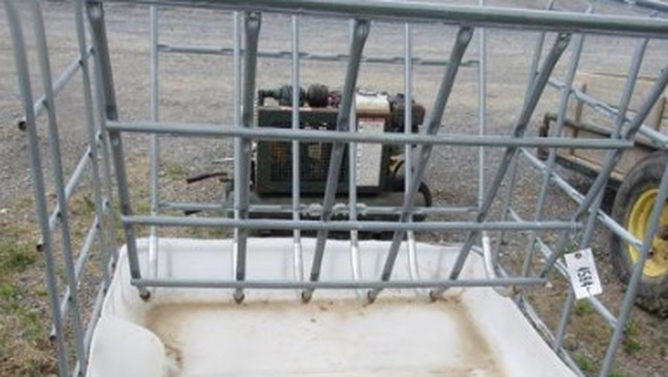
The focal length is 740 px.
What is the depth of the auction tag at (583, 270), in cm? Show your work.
Edges: (577, 250), (590, 298)
Physical size ≈ 14.0 cm
Size in the image = √((590 − 577)² + (298 − 250)²) = 50 px
Depth = focal length × physical size ÷ size in the image = 740 × 14.0 ÷ 50 = 207.2 cm
